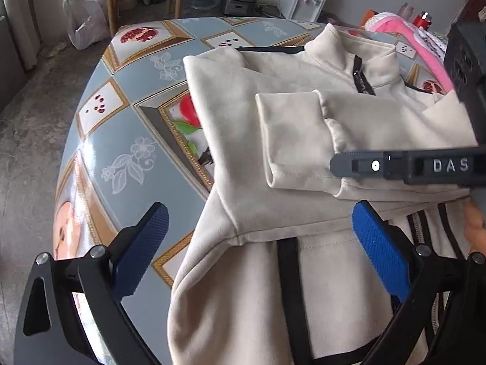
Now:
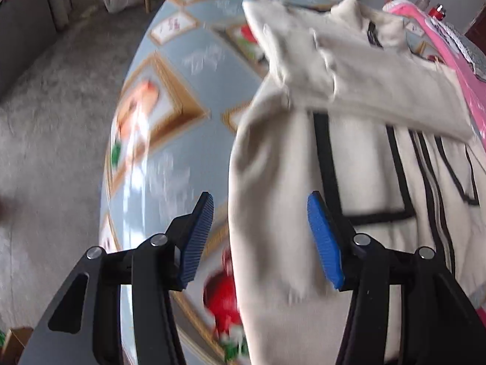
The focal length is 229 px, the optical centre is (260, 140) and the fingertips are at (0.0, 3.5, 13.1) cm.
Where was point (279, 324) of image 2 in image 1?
out of view
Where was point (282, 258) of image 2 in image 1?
out of view
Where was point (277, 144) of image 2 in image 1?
[227, 298]
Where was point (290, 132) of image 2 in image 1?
[244, 281]
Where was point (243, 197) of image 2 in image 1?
out of view
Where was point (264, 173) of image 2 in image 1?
[212, 341]
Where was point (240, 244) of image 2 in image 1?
out of view
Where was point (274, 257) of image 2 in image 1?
out of view
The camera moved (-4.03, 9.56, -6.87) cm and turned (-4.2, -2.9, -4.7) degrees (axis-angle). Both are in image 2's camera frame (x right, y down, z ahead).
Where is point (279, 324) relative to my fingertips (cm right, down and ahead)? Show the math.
Match in image 1: out of view, so can't triangulate
Depth by eye ~ 12.0 cm
Right of the camera ~ 1.3 cm
Down from the camera ~ 12.8 cm
Offset = (right, down, depth) - fingertips = (1.3, 12.8, 12.0) - (0.0, 3.5, 13.1) = (1.3, 9.3, -1.1) cm
Between the fingers? no
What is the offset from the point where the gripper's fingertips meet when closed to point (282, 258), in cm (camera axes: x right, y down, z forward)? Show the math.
Match in image 1: out of view, so can't triangulate
Depth by eye ~ 14.8 cm
Right of the camera ~ 1.6 cm
Down from the camera ~ 8.4 cm
Offset = (right, down, depth) - fingertips = (1.6, 8.4, 14.8) - (0.0, 3.5, 13.1) = (1.6, 4.9, 1.7) cm
Between the fingers? no
